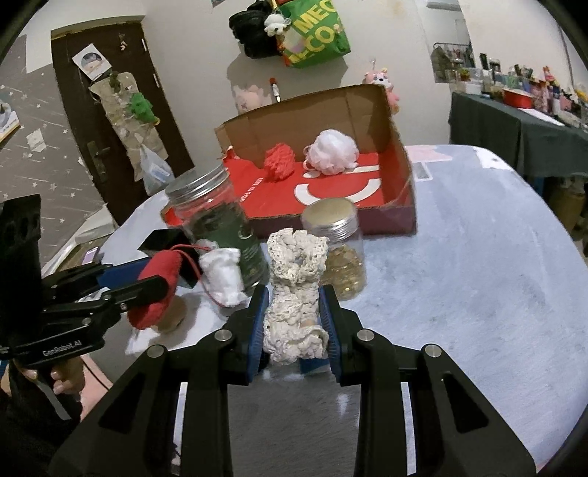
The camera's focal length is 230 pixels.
For this image, determine the depth of the spot at pixel x=250, y=71. Report lengths in inches. Leave out the unit.
Answer:
42.9
Find the depth of the spot at pixel x=387, y=113. Report lengths in inches. Leave out the unit.
Answer:
13.6
Is the spot at pixel x=197, y=126 in front of the spot at pixel x=266, y=178, as seen from the camera? True or false?
Answer:
false
